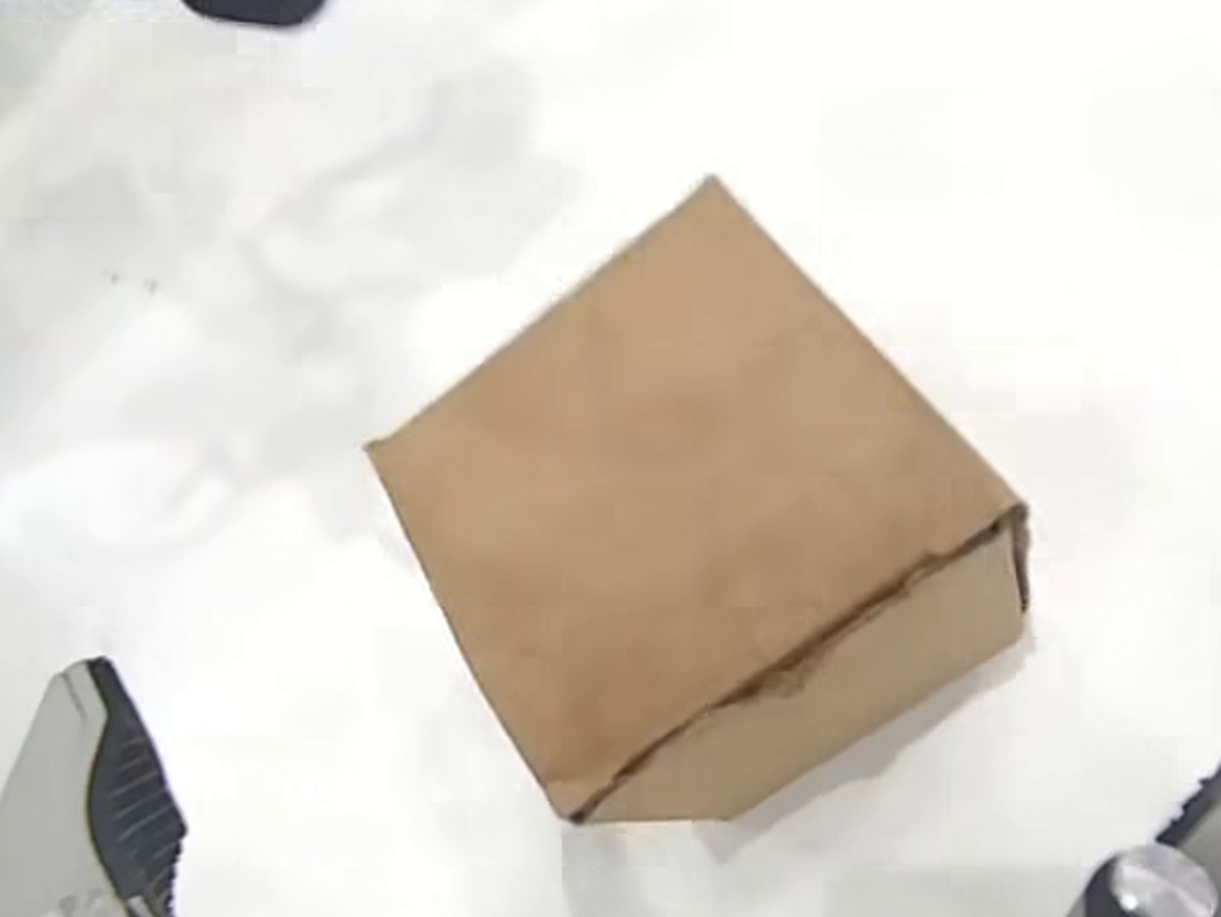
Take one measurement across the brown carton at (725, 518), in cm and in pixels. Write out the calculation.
Actual span ≈ 8.1 cm
Edge pixels: (492, 704), (903, 377)
Span in pixels = √((903 - 492)² + (704 - 377)²) = 525 px
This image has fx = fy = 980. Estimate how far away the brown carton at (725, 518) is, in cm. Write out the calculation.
Distance = focal length · actual span / span in pixels = 980 · 8.1 / 525 = 15.1 cm
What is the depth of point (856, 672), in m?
0.164
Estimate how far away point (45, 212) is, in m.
0.378
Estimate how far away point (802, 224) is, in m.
0.247
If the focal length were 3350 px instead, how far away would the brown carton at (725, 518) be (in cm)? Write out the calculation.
Distance = focal length · actual span / span in pixels = 3350 · 8.1 / 525 = 51.7 cm
